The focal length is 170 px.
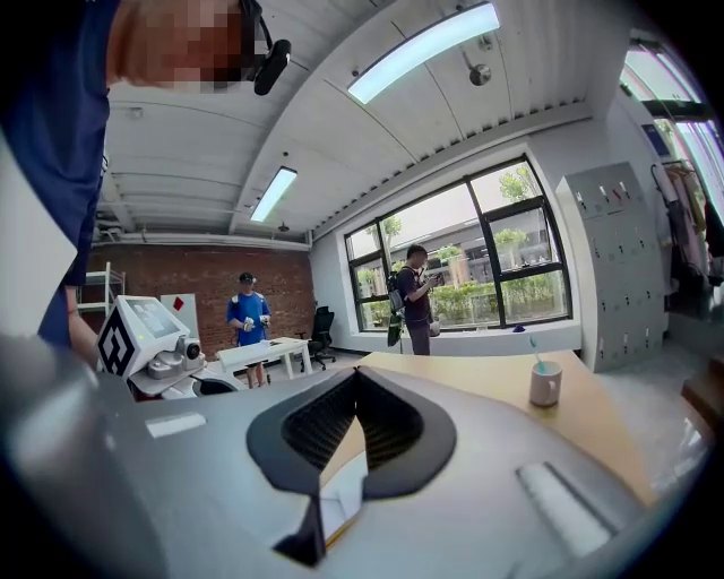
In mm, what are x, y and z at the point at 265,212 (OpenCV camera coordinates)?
(-1290, -972, 2054)

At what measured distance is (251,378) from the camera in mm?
1634

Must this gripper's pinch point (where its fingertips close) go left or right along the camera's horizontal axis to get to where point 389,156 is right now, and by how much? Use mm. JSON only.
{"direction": "right", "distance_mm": 390}

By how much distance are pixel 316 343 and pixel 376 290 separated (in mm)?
1455

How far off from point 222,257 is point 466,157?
4.195 m

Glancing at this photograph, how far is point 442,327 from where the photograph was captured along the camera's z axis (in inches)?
94.53

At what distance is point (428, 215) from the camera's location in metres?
2.468

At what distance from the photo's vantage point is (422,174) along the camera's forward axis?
2021 millimetres

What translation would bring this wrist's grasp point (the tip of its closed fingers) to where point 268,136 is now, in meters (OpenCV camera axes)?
(-0.793, -1.344, 1.002)

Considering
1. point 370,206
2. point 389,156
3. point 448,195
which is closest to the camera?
point 389,156

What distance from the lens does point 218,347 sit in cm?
236.8

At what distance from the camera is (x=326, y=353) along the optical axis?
3.408m

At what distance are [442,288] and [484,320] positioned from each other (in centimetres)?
75.2

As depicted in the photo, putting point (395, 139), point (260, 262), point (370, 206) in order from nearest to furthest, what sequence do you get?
point (395, 139)
point (370, 206)
point (260, 262)

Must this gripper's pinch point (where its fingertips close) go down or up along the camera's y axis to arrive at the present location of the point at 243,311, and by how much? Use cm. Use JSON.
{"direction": "down", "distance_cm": 26.8}

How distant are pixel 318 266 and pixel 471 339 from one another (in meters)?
3.307

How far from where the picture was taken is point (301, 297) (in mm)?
3797

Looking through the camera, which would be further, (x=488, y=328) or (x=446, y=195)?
(x=446, y=195)

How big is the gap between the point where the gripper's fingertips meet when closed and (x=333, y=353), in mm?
3689

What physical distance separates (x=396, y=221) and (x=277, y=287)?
272.6cm

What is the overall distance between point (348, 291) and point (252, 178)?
2.494m

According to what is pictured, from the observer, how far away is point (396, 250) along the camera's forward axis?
9.537 ft

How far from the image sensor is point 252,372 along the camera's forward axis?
165.9 centimetres

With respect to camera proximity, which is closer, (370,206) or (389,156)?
(389,156)

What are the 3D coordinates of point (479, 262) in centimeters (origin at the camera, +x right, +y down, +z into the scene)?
(161.9, -27.6, 203.4)

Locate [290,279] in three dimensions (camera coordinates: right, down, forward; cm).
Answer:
(-156.4, -7.5, 366.3)

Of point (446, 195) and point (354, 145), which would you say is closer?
point (354, 145)
